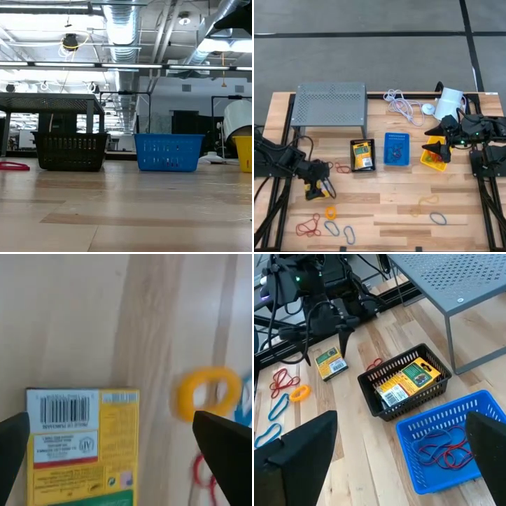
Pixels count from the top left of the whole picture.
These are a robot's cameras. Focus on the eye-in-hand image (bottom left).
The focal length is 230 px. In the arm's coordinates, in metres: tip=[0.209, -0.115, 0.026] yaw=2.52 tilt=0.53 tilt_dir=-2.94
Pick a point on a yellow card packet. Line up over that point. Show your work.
Yellow card packet: pixel (78, 450)
Where the gripper would land: (94, 415)
Gap right in the picture ≈ -0.010 m
Gap up in the picture ≈ -0.019 m
Picture right, in the arm's axes = (cos(yaw), sin(yaw)) = (cos(2.52), sin(2.52)) = (-0.813, 0.582)
Picture up, in the arm's axes = (-sin(yaw), cos(yaw)) = (-0.582, -0.813)
Move = gap right × picture right + gap up × picture up = -0.010 × (-0.813, 0.582) + (-0.019) × (-0.582, -0.813) = (0.019, 0.010) m
Target = tip + move = (0.209, -0.115) + (0.019, 0.010) = (0.228, -0.105) m
Distance to move = √(0.019² + 0.010²) = 0.021 m
Already lined up (within 0.02 m)? 0.021 ≥ 0.02, so no
